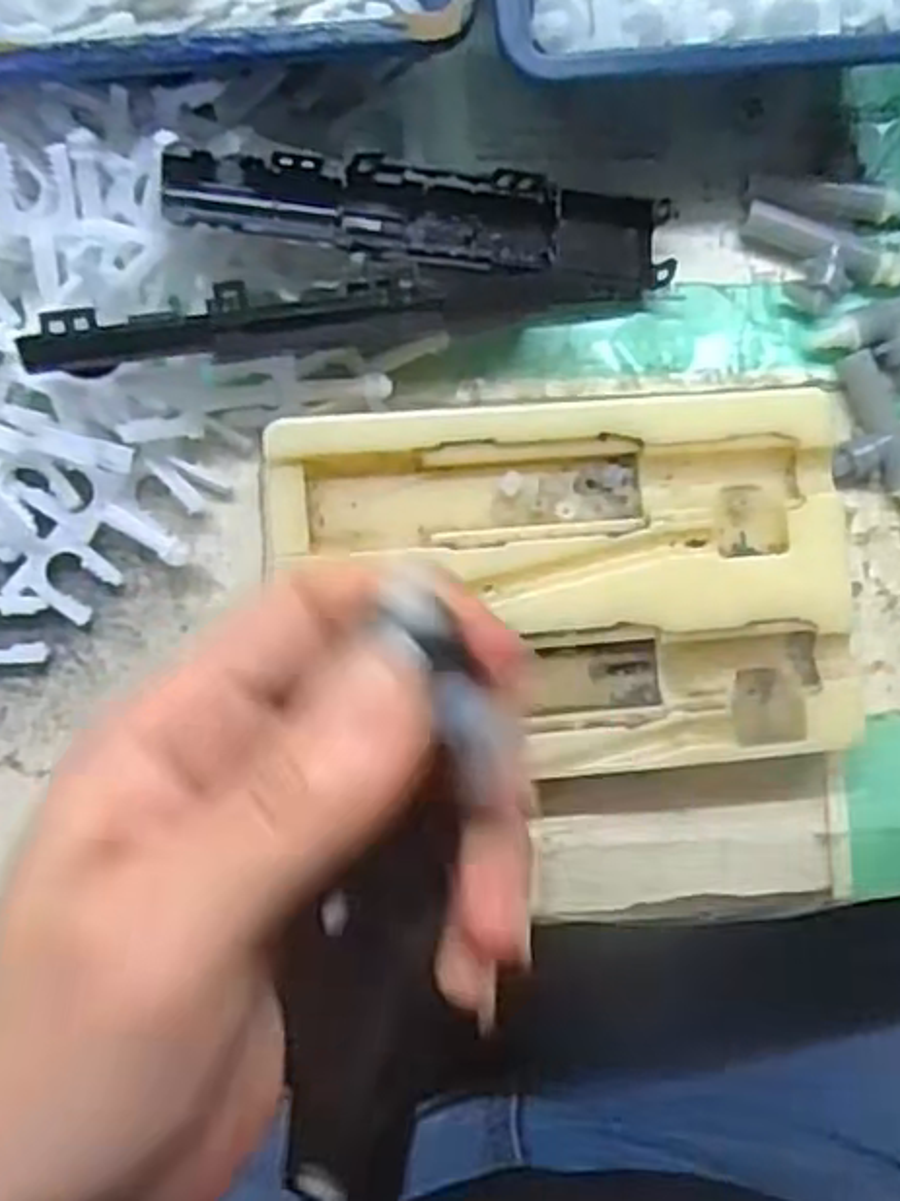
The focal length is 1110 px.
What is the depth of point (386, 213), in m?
0.261
